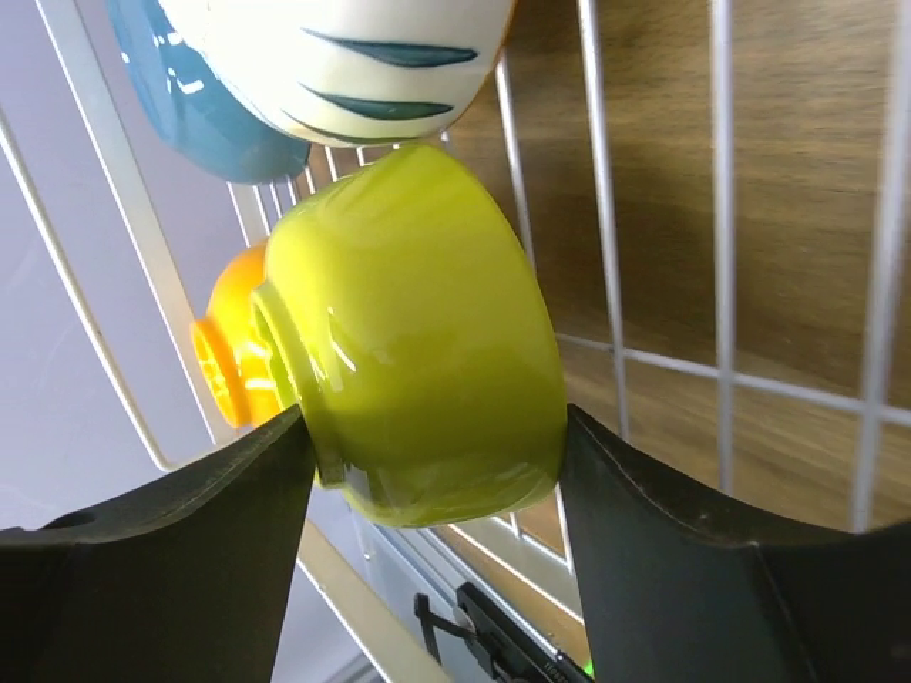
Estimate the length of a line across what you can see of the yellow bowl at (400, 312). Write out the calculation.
Physical size ≈ 9.1 cm
Opposite edges: (358, 172), (461, 520)
Size in pixels = √((461 - 358)² + (520 - 172)²) = 363 px
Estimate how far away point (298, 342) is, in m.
0.129
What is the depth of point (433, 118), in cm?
13.6
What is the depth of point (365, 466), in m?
0.128
